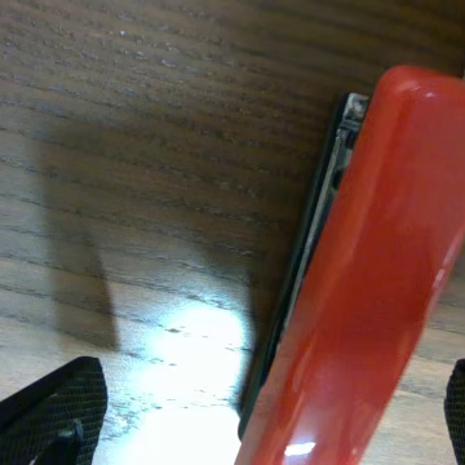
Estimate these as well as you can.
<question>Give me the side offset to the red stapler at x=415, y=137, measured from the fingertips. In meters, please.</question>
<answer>0.021 meters to the right, approximately.</answer>
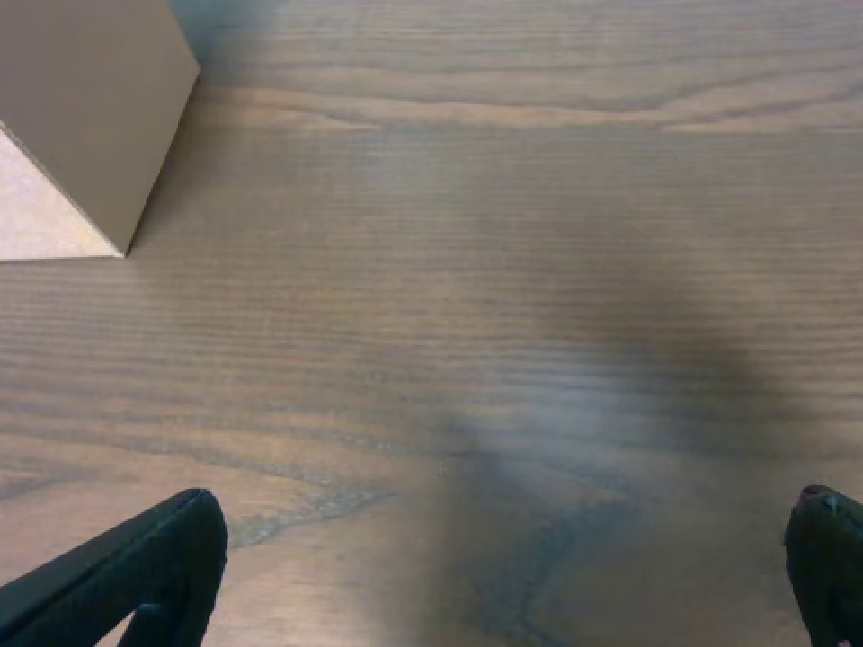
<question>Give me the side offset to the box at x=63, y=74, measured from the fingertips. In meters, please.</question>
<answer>0.163 meters to the left, approximately.</answer>
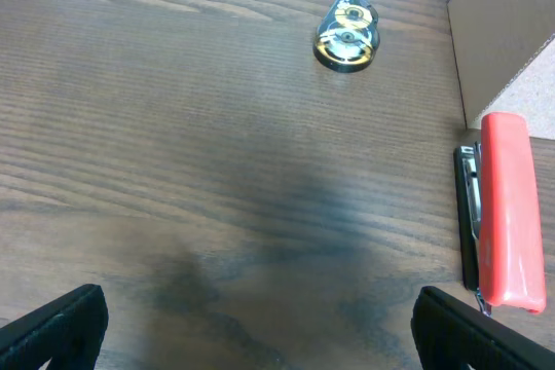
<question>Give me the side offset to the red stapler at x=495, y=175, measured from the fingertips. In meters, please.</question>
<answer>0.119 meters to the right, approximately.</answer>
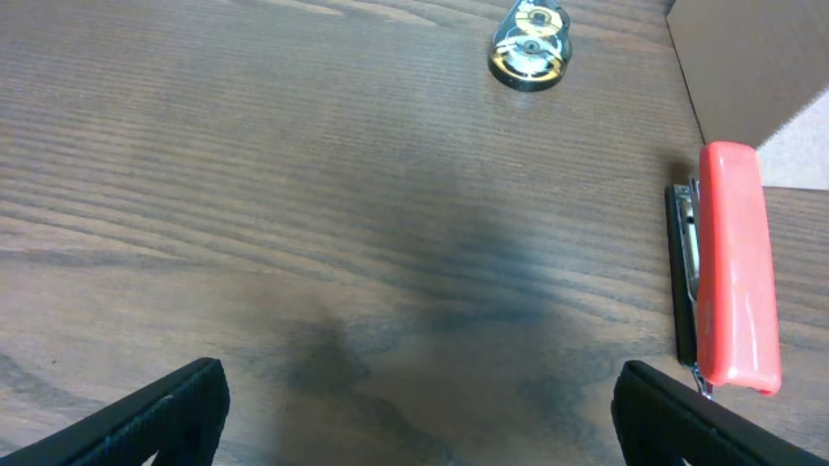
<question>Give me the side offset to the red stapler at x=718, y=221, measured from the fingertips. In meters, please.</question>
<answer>0.119 meters to the right, approximately.</answer>
